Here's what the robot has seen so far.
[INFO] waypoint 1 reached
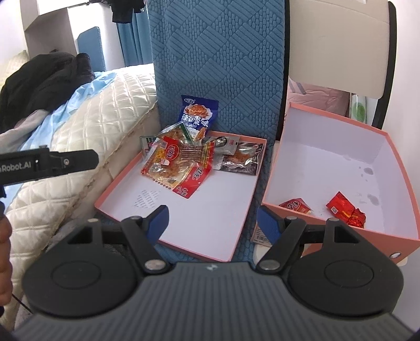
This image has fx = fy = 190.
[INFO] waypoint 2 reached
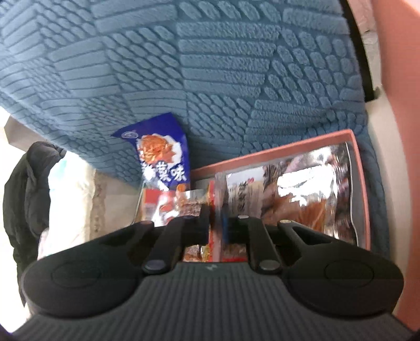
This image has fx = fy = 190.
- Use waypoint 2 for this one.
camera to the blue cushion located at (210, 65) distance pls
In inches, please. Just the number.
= 4.8
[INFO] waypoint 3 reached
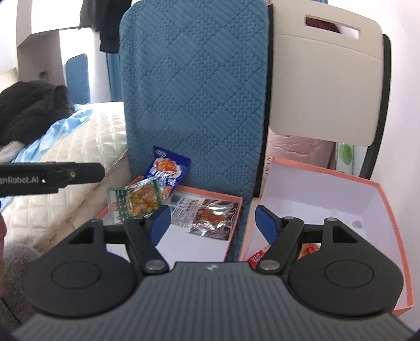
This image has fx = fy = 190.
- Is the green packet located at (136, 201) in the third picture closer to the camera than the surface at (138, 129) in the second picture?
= no
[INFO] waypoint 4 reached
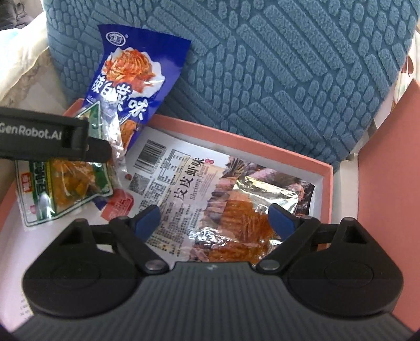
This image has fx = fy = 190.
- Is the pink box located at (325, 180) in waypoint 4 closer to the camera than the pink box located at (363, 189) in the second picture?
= no
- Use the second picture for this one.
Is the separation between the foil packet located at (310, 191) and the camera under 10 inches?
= yes
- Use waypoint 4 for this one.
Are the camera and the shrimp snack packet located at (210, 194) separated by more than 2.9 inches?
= yes
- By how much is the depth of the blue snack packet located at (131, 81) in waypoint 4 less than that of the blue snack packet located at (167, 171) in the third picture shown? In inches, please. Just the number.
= 13.5
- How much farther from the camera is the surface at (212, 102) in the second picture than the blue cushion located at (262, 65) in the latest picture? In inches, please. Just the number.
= 1.2
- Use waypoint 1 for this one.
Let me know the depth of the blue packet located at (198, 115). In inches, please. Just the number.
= 21.5
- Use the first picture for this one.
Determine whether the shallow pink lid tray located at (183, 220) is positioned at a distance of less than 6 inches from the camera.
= no
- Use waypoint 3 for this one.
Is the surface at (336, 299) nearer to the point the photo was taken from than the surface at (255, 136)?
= yes
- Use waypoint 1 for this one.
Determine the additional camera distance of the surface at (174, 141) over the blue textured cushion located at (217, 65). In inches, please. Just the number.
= 2.7
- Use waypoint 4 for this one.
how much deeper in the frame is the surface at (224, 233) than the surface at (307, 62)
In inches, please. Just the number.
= 1.4
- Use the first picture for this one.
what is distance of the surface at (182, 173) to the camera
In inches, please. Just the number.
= 18.3
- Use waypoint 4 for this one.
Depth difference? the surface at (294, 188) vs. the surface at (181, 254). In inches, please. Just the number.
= 0.9
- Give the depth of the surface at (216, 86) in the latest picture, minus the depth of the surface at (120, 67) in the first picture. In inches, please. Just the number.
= -71.8
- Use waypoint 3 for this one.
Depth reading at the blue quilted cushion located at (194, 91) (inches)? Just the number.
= 15.7
